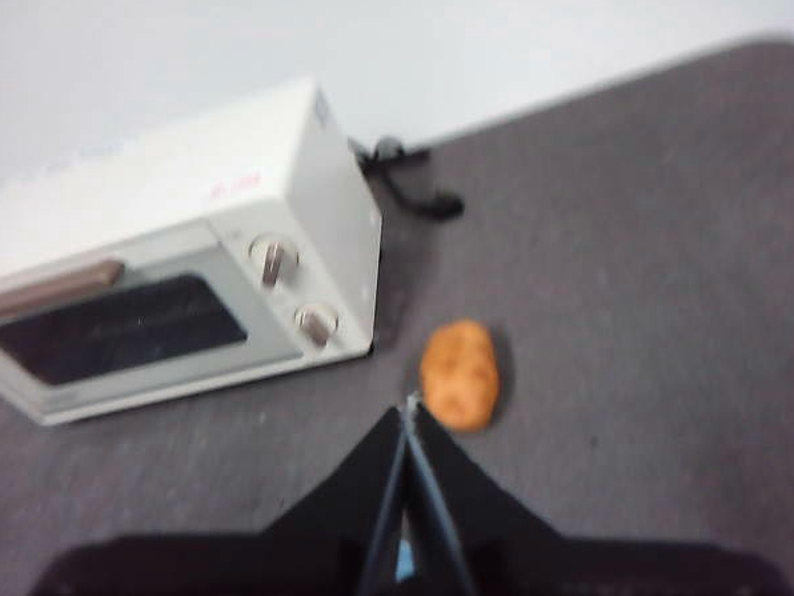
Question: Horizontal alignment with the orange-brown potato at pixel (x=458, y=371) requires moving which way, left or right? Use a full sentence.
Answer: With respect to the fingers, the orange-brown potato at pixel (x=458, y=371) is located on the right.

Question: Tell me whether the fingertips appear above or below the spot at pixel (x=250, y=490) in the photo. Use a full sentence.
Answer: In the photo, the fingertips are above the spot at pixel (x=250, y=490).

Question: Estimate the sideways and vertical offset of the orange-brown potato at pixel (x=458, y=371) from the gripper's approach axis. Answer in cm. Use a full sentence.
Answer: It's 3.6 cm to the right and 14.0 cm down in the gripper's frame.

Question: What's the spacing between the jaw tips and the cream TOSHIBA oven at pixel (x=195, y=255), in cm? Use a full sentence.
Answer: Measured from the fingertips, the cream TOSHIBA oven at pixel (x=195, y=255) is 36.9 cm away.

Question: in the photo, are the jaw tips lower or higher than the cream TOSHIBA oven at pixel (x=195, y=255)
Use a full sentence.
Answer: In the photo, the jaw tips appear lower than the cream TOSHIBA oven at pixel (x=195, y=255).

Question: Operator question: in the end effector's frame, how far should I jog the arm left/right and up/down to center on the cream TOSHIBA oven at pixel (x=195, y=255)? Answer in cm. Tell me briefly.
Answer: Shift 16.4 cm to the left and 5.9 cm down.

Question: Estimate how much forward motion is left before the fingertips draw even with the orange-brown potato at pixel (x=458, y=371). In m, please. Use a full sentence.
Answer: For the fingertips to be even with the orange-brown potato at pixel (x=458, y=371), the arm must advance 0.289 m.

